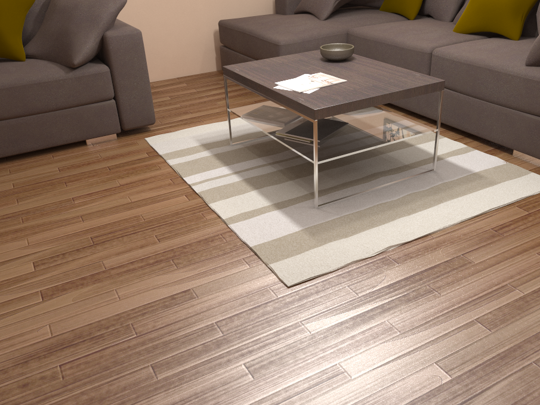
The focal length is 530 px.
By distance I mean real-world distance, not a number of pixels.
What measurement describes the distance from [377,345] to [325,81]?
5.27 feet

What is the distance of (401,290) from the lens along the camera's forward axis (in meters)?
2.20

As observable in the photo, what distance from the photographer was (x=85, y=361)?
1.93 metres

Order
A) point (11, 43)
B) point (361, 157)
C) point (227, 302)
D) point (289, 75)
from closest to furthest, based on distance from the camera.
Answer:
point (227, 302), point (289, 75), point (361, 157), point (11, 43)

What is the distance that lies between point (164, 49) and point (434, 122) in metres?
2.80

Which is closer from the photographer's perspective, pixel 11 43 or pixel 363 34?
pixel 11 43

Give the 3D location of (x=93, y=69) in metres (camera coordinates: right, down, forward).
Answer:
(-1.21, -0.92, 3.65)

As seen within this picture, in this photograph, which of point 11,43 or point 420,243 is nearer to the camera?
point 420,243

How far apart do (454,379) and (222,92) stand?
368cm

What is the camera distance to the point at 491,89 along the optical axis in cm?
329

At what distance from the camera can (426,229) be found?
2.59m

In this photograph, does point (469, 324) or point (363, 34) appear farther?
point (363, 34)

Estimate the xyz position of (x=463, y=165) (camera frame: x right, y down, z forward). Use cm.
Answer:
(119, -23, 323)

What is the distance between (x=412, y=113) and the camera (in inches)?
163

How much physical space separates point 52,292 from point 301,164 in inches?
65.7

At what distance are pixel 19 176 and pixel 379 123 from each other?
7.58ft

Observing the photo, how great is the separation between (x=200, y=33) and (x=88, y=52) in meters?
2.01

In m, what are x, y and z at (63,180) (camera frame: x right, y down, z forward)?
(-1.30, -0.14, 3.34)

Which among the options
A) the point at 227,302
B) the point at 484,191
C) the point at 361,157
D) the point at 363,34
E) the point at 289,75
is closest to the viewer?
the point at 227,302

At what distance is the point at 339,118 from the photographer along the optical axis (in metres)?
3.31

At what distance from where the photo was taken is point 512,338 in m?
1.92

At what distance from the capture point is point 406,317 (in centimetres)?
205

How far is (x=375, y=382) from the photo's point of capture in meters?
1.77
